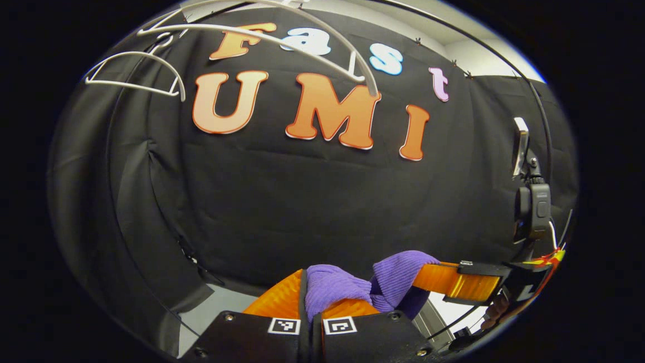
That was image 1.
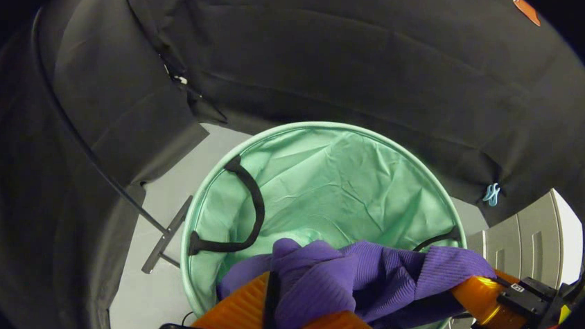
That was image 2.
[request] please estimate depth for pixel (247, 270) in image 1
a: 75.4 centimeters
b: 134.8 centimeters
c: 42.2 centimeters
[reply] a
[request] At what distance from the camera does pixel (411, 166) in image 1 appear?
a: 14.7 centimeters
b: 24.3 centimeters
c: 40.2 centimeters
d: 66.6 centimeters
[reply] d
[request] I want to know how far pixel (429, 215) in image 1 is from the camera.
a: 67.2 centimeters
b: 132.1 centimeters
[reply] a
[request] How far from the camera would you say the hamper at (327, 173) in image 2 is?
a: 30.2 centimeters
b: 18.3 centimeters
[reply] a
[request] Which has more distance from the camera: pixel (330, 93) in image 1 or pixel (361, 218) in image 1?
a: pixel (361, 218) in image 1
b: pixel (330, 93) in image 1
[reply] a
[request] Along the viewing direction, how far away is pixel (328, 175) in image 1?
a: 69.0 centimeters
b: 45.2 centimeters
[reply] a
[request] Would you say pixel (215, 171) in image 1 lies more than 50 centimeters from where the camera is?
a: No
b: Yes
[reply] b
